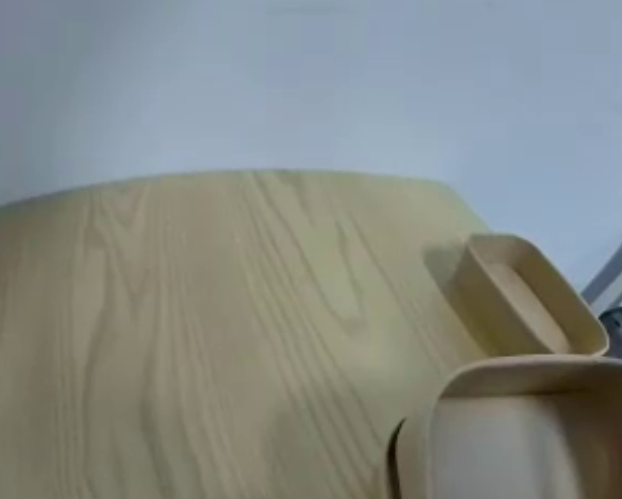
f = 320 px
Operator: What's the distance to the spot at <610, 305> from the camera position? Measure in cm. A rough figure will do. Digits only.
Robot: 90
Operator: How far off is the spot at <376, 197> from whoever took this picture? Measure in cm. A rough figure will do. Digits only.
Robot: 41
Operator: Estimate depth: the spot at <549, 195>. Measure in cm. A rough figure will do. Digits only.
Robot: 58
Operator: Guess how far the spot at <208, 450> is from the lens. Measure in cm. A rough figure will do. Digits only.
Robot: 17
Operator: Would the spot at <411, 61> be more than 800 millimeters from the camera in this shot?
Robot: No
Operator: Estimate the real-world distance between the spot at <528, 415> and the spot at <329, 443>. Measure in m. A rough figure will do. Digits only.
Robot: 0.12
